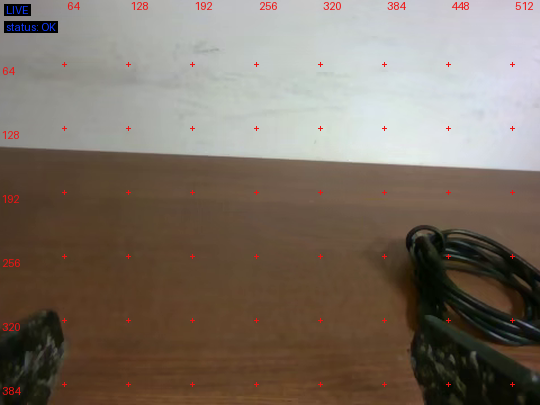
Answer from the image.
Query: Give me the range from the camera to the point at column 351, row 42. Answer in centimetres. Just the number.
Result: 54.5
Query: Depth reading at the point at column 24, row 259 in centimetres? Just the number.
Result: 35.4
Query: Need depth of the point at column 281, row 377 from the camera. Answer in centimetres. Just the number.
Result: 27.4
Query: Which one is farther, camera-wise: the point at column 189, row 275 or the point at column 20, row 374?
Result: point at column 189, row 275
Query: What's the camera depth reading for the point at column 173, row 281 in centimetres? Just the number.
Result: 34.9
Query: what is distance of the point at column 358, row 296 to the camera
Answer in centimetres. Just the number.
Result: 35.8
